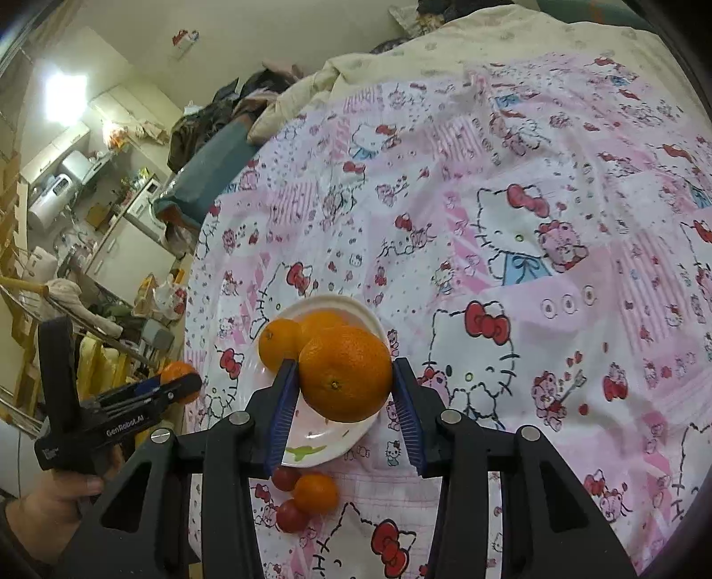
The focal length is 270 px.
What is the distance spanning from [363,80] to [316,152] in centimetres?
32.0

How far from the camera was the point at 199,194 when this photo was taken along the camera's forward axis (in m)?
0.497

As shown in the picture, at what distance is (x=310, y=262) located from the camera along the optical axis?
39.4cm

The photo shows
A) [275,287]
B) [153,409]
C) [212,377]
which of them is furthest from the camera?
[275,287]

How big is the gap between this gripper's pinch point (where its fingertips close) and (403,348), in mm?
139

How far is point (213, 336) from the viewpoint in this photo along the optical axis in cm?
39.5

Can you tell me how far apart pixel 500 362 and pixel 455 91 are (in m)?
0.555

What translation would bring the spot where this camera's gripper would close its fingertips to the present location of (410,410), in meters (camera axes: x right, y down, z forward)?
(0.020, 0.000, -0.048)

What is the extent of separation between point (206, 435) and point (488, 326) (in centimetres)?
21.7

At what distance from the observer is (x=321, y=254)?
383 millimetres

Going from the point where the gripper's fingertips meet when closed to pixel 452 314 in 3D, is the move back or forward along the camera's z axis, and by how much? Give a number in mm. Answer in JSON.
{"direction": "forward", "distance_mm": 103}

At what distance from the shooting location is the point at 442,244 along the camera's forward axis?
28.3 cm

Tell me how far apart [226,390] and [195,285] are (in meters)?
0.248

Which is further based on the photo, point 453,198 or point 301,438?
point 453,198

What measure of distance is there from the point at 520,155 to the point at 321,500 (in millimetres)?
439

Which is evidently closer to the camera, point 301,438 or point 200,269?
point 301,438

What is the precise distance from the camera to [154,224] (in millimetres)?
2155

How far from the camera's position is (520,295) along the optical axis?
20.6cm

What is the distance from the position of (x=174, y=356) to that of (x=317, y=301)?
1.670m

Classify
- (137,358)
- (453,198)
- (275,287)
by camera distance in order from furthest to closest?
(137,358), (275,287), (453,198)

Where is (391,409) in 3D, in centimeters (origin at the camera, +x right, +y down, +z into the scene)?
(4.3, 10.3, 23.4)

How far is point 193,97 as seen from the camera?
111.0 centimetres

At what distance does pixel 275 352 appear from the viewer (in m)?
0.289

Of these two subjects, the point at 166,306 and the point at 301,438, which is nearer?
the point at 301,438

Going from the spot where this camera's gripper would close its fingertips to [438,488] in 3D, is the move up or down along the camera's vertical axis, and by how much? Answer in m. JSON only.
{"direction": "down", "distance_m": 0.116}

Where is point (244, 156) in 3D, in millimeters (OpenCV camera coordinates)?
(-284, -396, 672)

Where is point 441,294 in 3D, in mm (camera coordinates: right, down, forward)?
(93, -2, 252)
